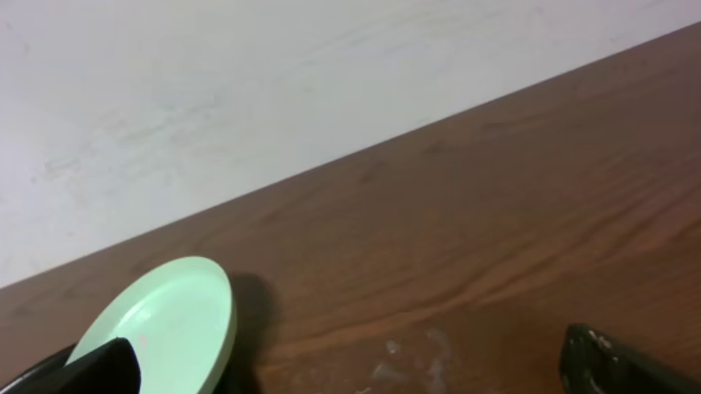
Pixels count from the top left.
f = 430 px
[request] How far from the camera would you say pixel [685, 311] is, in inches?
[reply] It's 10.0 in away.
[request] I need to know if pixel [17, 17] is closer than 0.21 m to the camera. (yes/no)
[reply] No.
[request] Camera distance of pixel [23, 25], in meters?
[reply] It's about 0.514 m away.
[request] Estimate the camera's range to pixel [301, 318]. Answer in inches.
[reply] It's 14.4 in away.
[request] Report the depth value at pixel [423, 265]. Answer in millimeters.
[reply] Roughly 372 mm.
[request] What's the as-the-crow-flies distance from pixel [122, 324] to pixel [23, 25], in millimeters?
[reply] Best guess: 398 mm.
